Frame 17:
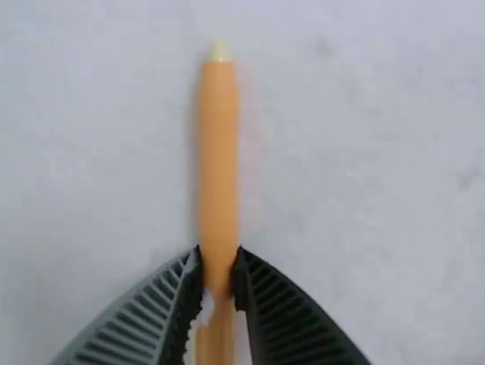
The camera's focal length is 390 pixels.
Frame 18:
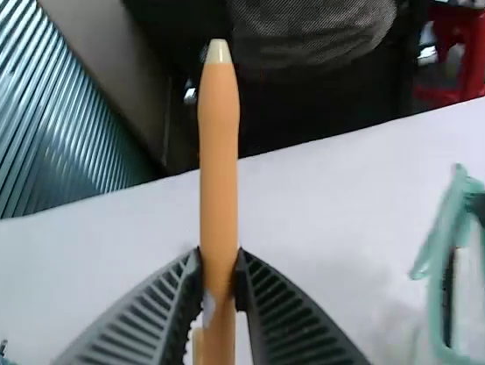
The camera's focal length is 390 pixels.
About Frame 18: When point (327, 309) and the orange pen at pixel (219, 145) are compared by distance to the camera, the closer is the orange pen at pixel (219, 145).
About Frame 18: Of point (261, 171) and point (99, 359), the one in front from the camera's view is point (99, 359).
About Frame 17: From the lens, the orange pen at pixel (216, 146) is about thirteen centimetres away.
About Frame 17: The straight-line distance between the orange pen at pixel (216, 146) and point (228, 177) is one centimetre.
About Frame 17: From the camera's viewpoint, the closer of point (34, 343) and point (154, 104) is point (154, 104).
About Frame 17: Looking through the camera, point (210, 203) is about thirteen centimetres away.
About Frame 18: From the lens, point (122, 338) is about nine centimetres away.
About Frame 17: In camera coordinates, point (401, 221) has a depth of thirteen centimetres.
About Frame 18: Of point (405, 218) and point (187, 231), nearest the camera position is point (405, 218).
